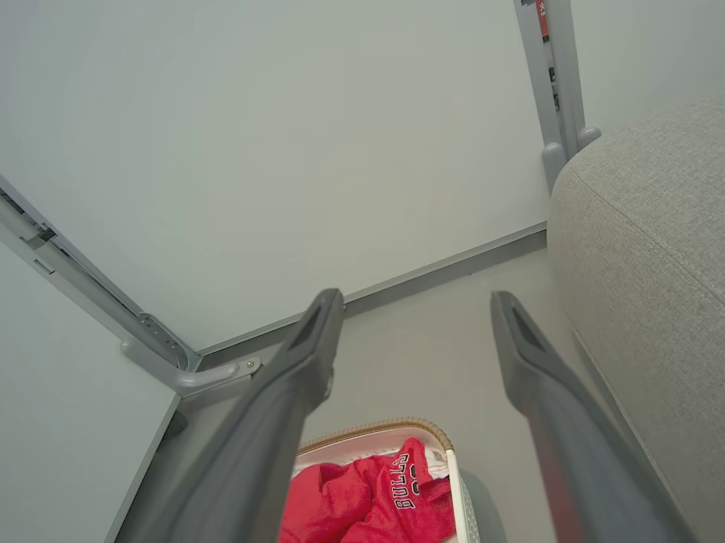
Prompt: What's the camera depth reading for pixel 668,464, in cm?
Response: Roughly 28.0 cm from the viewpoint.

Prompt: Depth reading at pixel 251,336, in cm?
Response: About 95.4 cm from the camera.

Prompt: Looking at this photo, is pixel 521,47 farther from the camera than pixel 660,400? (Y/N)
Response: Y.

Prompt: Camera distance of pixel 93,48, in cm?
Response: Roughly 59.7 cm.

Prompt: Is pixel 713,225 further away from the camera than pixel 301,130? (Y/N)
Response: N.

